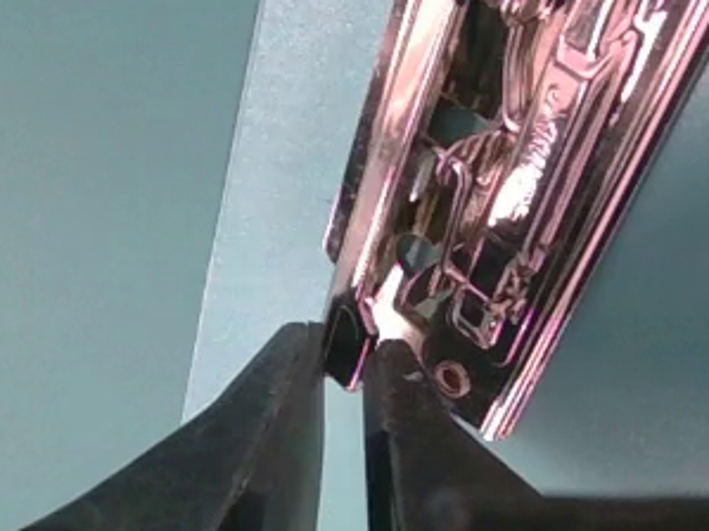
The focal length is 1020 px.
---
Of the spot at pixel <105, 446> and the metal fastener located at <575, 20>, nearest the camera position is the metal fastener located at <575, 20>.
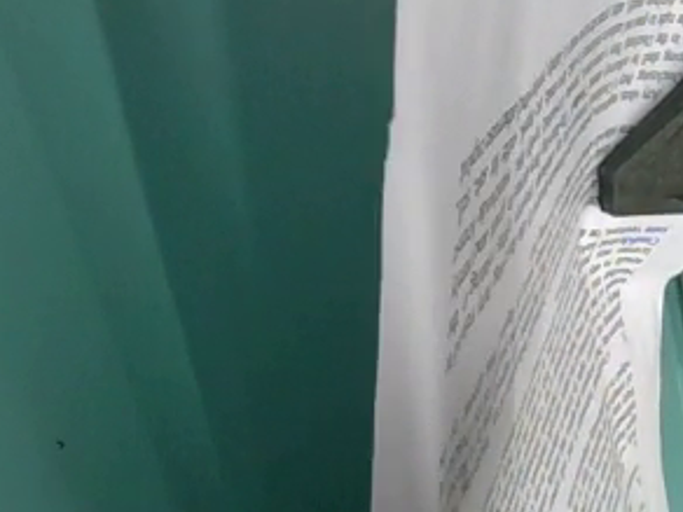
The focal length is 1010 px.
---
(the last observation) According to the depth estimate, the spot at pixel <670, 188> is 22.7 centimeters from the camera.
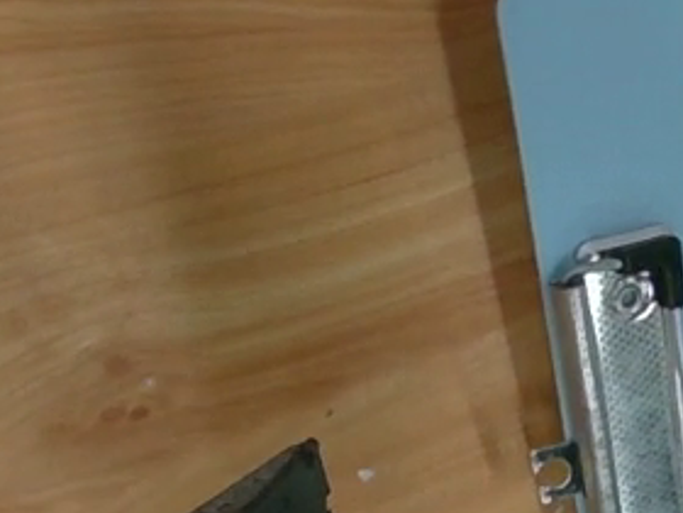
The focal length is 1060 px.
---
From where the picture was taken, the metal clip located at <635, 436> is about 22.5 centimeters away.
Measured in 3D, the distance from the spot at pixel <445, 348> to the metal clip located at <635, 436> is 4.7 centimeters.
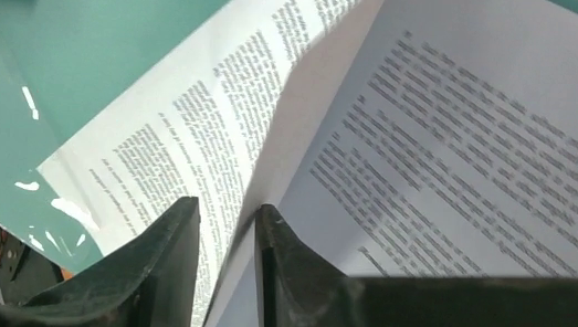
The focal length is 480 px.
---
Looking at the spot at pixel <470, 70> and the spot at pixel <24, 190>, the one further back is the spot at pixel <24, 190>.
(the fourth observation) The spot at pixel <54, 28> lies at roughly 25.2 centimeters from the camera.
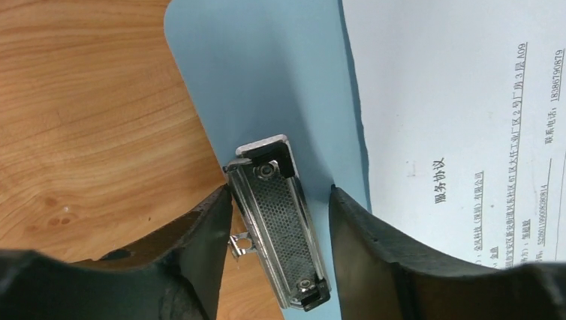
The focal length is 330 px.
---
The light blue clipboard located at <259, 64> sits 12.9 centimeters from the camera.
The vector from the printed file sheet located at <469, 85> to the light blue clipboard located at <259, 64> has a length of 9.3 centimeters.
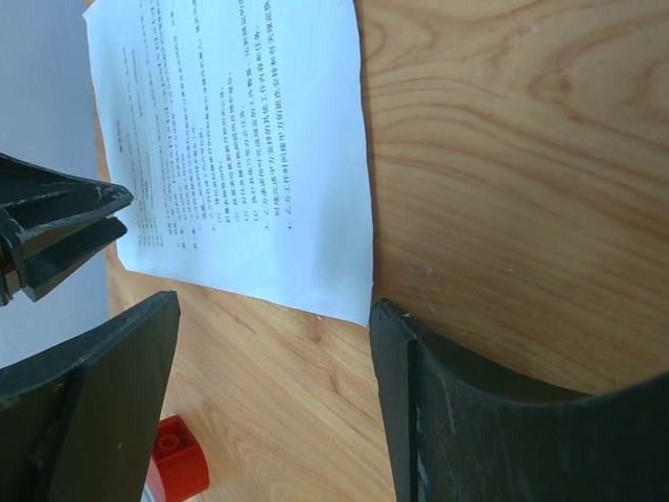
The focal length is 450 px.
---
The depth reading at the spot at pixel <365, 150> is 14.9 centimeters.
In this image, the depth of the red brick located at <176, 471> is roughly 28.9 centimeters.
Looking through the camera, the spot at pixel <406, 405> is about 10.3 centimeters away.
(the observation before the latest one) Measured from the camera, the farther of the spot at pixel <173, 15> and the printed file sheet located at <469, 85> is the printed file sheet located at <469, 85>.
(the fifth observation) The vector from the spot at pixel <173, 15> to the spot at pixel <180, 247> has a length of 8.5 centimeters.
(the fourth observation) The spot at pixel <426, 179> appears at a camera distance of 21.2 centimeters.
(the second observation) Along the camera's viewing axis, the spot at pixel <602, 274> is 24.6 centimeters out.
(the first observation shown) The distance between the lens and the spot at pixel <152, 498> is 8.6 centimeters.
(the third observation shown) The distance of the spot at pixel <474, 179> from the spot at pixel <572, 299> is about 3.7 centimeters.
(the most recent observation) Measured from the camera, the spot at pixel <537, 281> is 11.4 centimeters away.
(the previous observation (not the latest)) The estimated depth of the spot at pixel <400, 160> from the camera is 15.3 centimeters.
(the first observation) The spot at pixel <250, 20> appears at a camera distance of 14.3 centimeters.
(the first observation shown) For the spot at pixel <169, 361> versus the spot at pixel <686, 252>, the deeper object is the spot at pixel <169, 361>.
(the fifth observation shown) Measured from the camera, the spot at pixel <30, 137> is 13.8 centimeters away.
